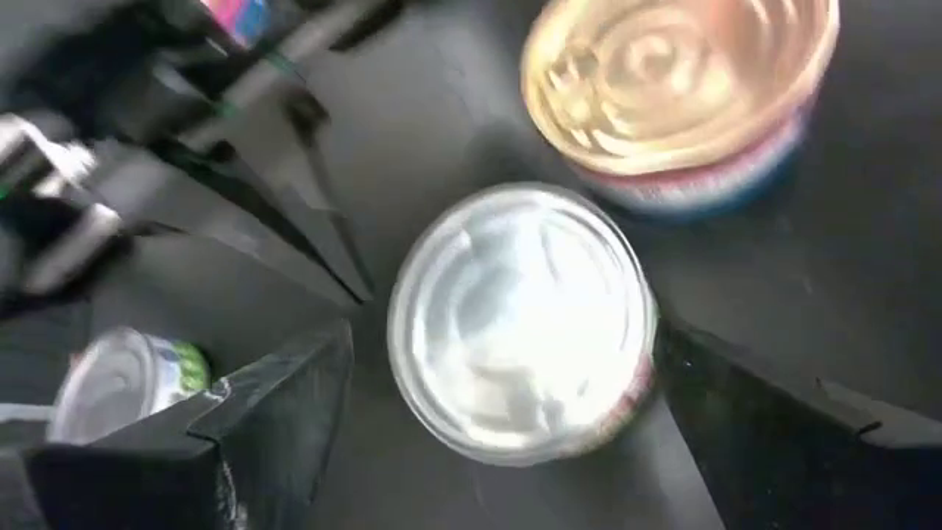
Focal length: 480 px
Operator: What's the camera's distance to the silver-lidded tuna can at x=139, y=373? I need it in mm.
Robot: 237
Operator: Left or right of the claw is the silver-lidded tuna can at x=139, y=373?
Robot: left
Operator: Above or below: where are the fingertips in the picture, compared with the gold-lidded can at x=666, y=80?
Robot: Below.
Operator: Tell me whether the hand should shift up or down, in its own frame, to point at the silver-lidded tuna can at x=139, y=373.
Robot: down
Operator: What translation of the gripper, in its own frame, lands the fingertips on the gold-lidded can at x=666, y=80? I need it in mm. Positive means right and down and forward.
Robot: (48, -57, 54)
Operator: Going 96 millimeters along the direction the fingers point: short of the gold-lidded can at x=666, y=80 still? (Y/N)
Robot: N.
